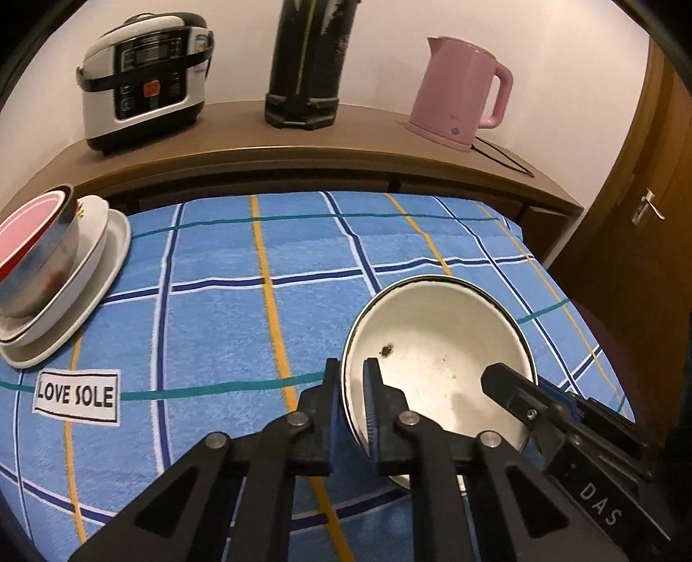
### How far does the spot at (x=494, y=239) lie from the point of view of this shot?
30.2 cm

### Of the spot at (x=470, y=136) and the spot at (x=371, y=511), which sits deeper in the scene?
the spot at (x=470, y=136)

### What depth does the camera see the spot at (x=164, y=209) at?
22.1 cm

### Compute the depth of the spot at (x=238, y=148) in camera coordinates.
24.1 cm

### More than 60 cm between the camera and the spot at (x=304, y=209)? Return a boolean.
false

